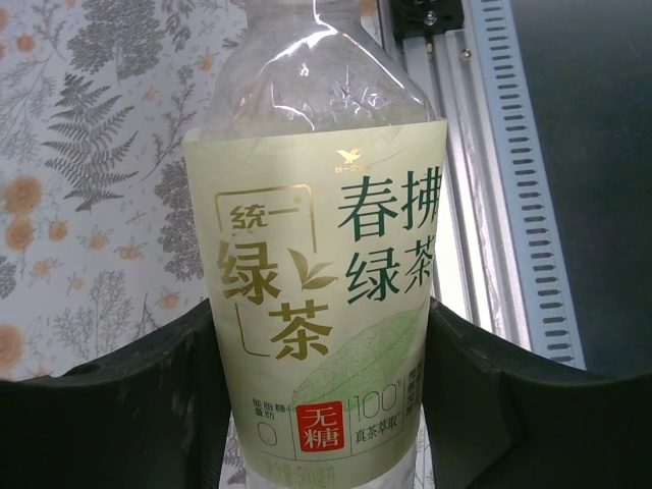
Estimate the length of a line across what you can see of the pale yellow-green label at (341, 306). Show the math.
Real size ≈ 5.6 cm
Opposite edges: (213, 312), (428, 303)
Size in the image = √((428 − 213)² + (312 − 303)²) = 215 px
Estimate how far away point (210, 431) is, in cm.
10.9
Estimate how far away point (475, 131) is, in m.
0.38
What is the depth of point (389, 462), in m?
0.11
